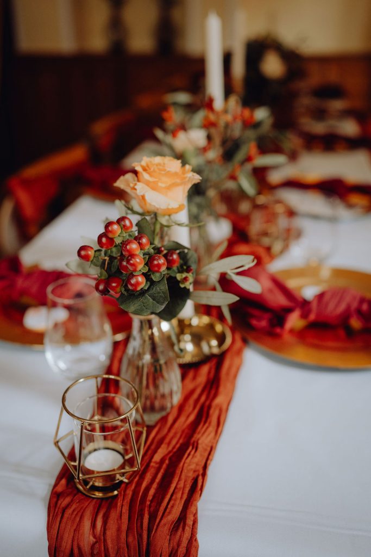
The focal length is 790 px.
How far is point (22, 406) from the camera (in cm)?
83.4
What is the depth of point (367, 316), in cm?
92.2
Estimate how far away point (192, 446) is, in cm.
77.4
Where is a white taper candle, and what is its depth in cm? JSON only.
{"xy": [214, 60], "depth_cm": 107.2}
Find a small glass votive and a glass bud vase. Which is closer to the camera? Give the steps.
Small glass votive: at (102, 433), depth ~ 71.0 cm
Glass bud vase: at (152, 368), depth ~ 79.5 cm
Compare the depths: 71.0 < 79.5
Closer to the camera: small glass votive
